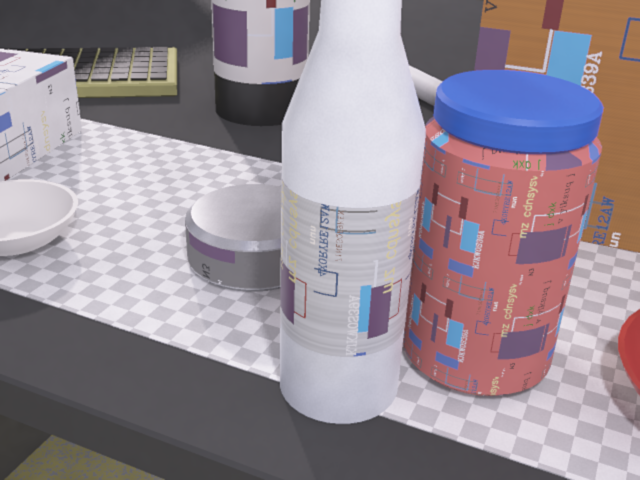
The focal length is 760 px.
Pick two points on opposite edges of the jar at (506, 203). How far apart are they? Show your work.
Physical size ≈ 15.7 cm
Edge pixels: (486, 395), (520, 71)
Apparent size = √((520 - 486)² + (395 - 71)²) = 326 px
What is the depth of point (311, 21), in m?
1.043
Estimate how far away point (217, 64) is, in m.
0.686
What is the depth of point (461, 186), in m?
0.326
